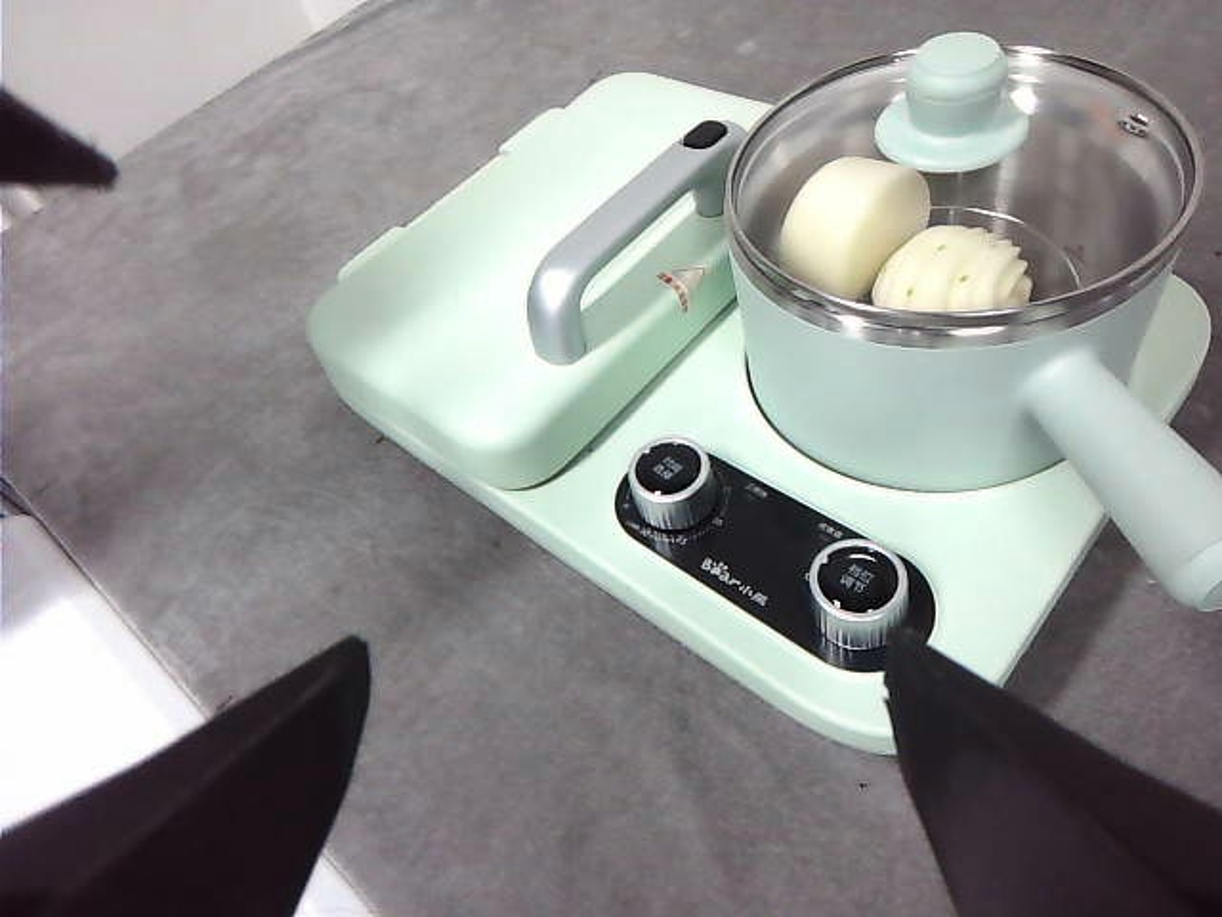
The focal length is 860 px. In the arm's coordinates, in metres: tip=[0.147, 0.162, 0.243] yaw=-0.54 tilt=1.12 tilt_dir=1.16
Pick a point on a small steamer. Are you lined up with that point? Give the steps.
Small steamer: at (919, 381)
Spot straight below the gripper: below the picture
Error right in the picture ≈ 0.071 m
Error up in the picture ≈ 0.148 m
Picture right, in the arm's axes = (cos(yaw), sin(yaw)) = (cos(-0.54), sin(-0.54)) = (0.858, -0.514)
Picture up, in the arm's axes = (-sin(yaw), cos(yaw)) = (0.514, 0.858)
Move = error right × picture right + error up × picture up = 0.071 × (0.858, -0.514) + 0.148 × (0.514, 0.858) = (0.137, 0.090) m
Target = tip + move = (0.147, 0.162) + (0.137, 0.090) = (0.284, 0.252) m
Length of the move = √(0.137² + 0.090²) = 0.164 m
Lined up (within 0.02 m)? 0.164 ≥ 0.02, so no
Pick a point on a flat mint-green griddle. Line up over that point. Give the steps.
Flat mint-green griddle: at (499, 323)
Spot straight below the gripper: below the picture
Error right in the picture ≈ -0.091 m
Error up in the picture ≈ 0.243 m
Picture right, in the arm's axes = (cos(yaw), sin(yaw)) = (cos(-0.54), sin(-0.54)) = (0.858, -0.514)
Picture up, in the arm's axes = (-sin(yaw), cos(yaw)) = (0.514, 0.858)
Move = error right × picture right + error up × picture up = -0.091 × (0.858, -0.514) + 0.243 × (0.514, 0.858) = (0.047, 0.255) m
Target = tip + move = (0.147, 0.162) + (0.047, 0.255) = (0.194, 0.417) m
Length of the move = √(0.047² + 0.255²) = 0.259 m
Already lined up (within 0.02 m)? 0.259 ≥ 0.02, so no
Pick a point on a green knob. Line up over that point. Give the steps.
Green knob: at (955, 86)
Spot straight below the gripper: below the picture
Error right in the picture ≈ 0.095 m
Error up in the picture ≈ 0.207 m
Picture right, in the arm's axes = (cos(yaw), sin(yaw)) = (cos(-0.54), sin(-0.54)) = (0.858, -0.514)
Picture up, in the arm's axes = (-sin(yaw), cos(yaw)) = (0.514, 0.858)
Move = error right × picture right + error up × picture up = 0.095 × (0.858, -0.514) + 0.207 × (0.514, 0.858) = (0.188, 0.129) m
Target = tip + move = (0.147, 0.162) + (0.188, 0.129) = (0.335, 0.291) m
Length of the move = √(0.188² + 0.129²) = 0.228 m
Already lined up (within 0.02 m)? 0.228 ≥ 0.02, so no
